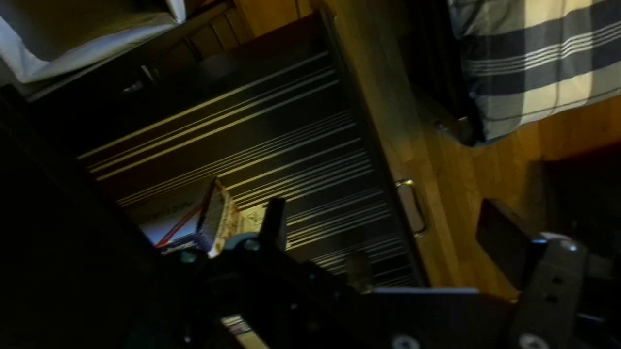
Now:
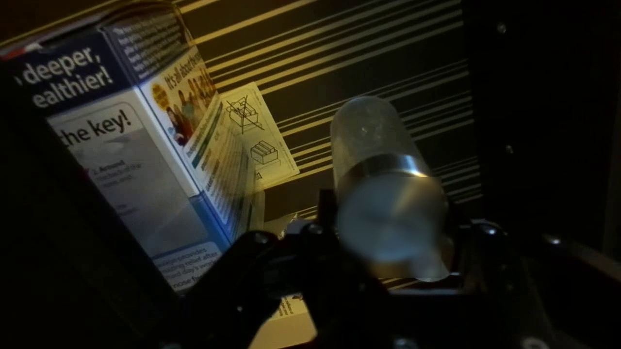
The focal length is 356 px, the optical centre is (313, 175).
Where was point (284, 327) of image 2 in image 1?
hidden
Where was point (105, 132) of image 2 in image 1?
hidden
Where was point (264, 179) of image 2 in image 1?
hidden
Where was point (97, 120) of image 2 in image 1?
hidden
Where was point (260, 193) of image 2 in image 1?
hidden
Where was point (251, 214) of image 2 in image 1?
hidden
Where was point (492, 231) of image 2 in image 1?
on the gripper
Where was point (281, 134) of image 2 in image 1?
hidden
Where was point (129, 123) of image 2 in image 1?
hidden
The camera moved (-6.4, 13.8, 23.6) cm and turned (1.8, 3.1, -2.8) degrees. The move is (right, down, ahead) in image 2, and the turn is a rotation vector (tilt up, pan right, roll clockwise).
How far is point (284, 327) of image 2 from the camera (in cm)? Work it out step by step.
Same point in image 1: hidden, so can't triangulate
Depth by eye ≈ 44.1 cm
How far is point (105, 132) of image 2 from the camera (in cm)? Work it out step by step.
Same point in image 1: hidden, so can't triangulate
Depth by eye ≈ 17.8 cm
